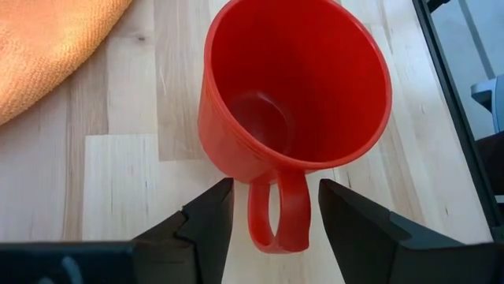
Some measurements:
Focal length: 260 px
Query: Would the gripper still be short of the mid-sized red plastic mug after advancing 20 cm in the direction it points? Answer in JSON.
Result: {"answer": false}
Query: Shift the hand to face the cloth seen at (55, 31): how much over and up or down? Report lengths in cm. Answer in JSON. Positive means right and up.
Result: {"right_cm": -13.6, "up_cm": 6.8}
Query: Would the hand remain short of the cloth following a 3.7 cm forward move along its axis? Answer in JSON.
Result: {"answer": true}
